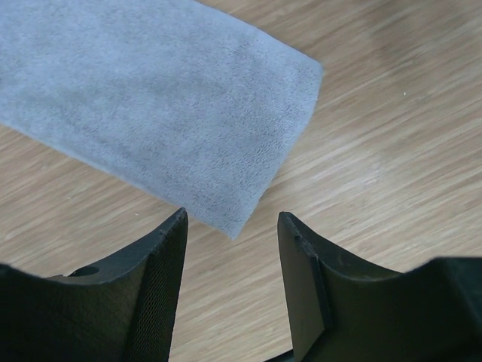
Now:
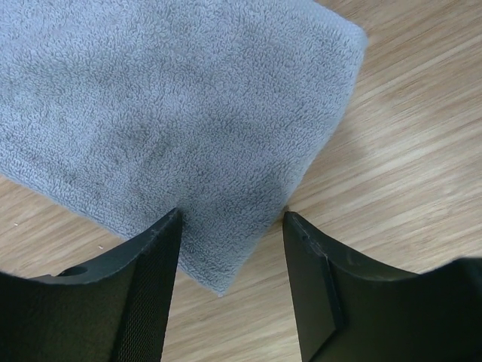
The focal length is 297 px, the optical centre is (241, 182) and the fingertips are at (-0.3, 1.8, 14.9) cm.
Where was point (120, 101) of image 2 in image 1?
[169, 105]
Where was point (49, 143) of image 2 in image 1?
[114, 132]
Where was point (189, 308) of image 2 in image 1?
[202, 260]
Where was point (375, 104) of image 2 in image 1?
[327, 111]
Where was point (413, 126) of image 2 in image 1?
[351, 125]
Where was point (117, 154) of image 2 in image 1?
[164, 140]
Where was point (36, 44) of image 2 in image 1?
[118, 67]
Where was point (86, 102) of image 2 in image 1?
[145, 105]
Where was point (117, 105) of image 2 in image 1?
[167, 107]
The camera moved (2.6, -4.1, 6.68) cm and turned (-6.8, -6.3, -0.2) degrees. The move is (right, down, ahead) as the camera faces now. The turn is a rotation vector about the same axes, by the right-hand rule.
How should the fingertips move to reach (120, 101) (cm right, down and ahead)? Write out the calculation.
In image 1: (169, 105)
Lens distortion: small
With the camera's turn undone = (169, 105) rotated by (6.8, 6.3, 0.2) degrees = (201, 68)
Parallax in x = 201 - 120 = 81 px
Pixels from centre = 201 - 241 = -40 px
Depth = (focal length * move right - pixels from centre * move ahead) / parallax = (297 * 2.6 - (-40) * 6.68) / 81 = (772.2 - (-267.2)) / 81 = 1039.4 / 81 = 12.8 cm
Right of the camera = (x - centre x) * depth / focal length = (120 - 241) * 12.8 / 297 = -5.2 cm
Down from the camera = (y - centre y) * depth / focal length = (101 - 182) * 12.8 / 297 = -3.5 cm
From the fingertips = (right, down, depth) - fingertips = (-5.2, -3.5, 12.8) - (-0.3, 1.8, 14.9) = (-4.9, -5.3, -2.1) cm
Between the fingers? no
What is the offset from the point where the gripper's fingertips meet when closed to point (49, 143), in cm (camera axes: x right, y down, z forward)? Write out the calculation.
In image 1: (114, 132)
Lens distortion: small
With the camera's turn undone = (114, 132) rotated by (6.8, 6.3, 0.2) degrees = (148, 97)
Parallax in x = 148 - 49 = 99 px
Pixels from centre = 148 - 241 = -93 px
Depth = (focal length * move right - pixels from centre * move ahead) / parallax = (297 * 2.6 - (-93) * 6.68) / 99 = (772.2 - (-621.24)) / 99 = 1393.44 / 99 = 14.1 cm
Right of the camera: about -9.3 cm
Down from the camera: about -1.9 cm
From the fingertips = (right, down, depth) - fingertips = (-9.3, -1.9, 14.1) - (-0.3, 1.8, 14.9) = (-9.0, -3.7, -0.8) cm
Between the fingers? no
